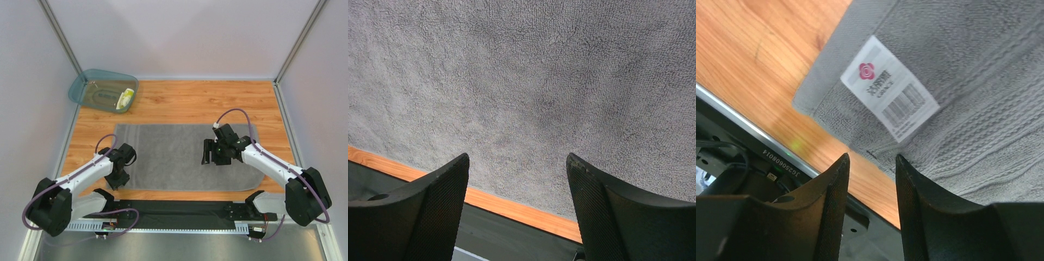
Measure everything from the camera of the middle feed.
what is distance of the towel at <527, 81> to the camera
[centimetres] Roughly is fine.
about 17 cm
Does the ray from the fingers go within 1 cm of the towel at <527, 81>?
no
